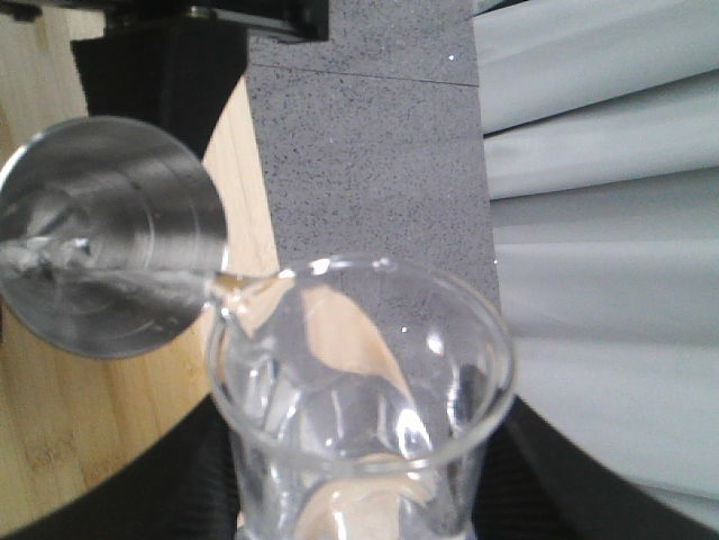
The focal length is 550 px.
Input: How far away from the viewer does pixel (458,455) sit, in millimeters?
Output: The camera is 92 mm from pixel (458,455).
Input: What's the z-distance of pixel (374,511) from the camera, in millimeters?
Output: 95 mm.
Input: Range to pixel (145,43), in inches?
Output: Somewhere near 4.9 in.
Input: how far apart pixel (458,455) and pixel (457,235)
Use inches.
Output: Looks like 18.1 in.
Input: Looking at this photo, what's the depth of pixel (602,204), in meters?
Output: Its depth is about 0.533 m.
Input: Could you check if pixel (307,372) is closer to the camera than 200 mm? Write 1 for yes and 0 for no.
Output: 1
